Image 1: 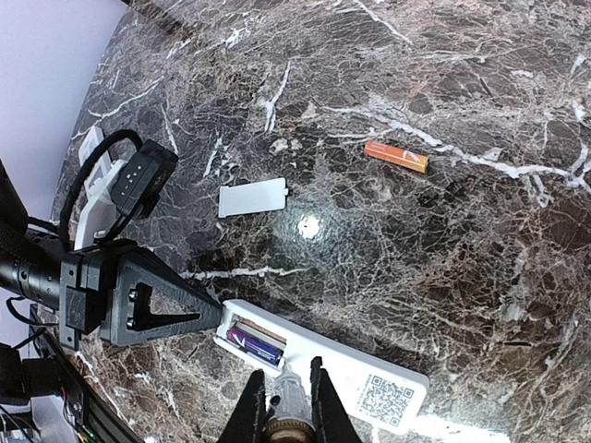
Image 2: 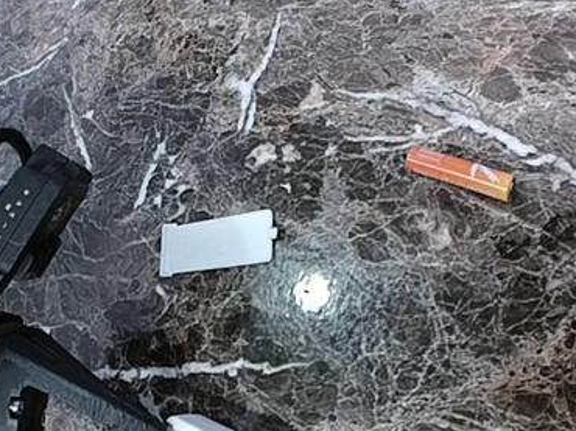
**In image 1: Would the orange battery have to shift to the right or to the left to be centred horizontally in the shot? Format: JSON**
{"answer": "left"}

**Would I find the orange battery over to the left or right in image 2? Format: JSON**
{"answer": "right"}

